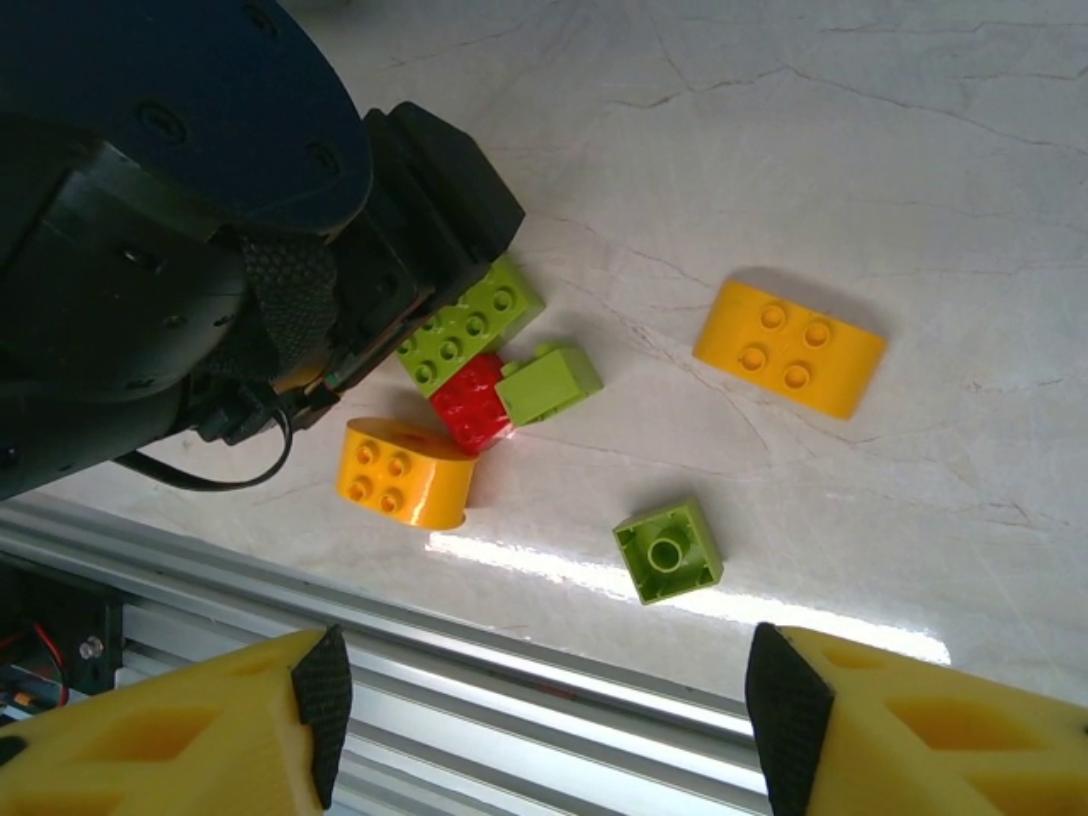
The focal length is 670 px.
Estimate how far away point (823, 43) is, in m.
0.240
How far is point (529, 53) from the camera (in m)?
0.281
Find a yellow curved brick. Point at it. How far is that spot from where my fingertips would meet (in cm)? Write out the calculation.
Where the fingertips would meet: pixel (546, 662), depth ~ 9.3 cm
Yellow curved brick: pixel (769, 340), depth ~ 23.8 cm
Forward = object depth - fingertip depth = 23.8 - 9.3 = 14.5 cm
Right of the fingertips ~ 8.2 cm
Down from the fingertips ~ -6.0 cm
Distance = sqrt(forward**2 + right**2 + down**2) = sqrt(14.5**2 + 8.2**2 + (-6.0)**2) = 17.7 cm
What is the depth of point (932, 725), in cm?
7.0
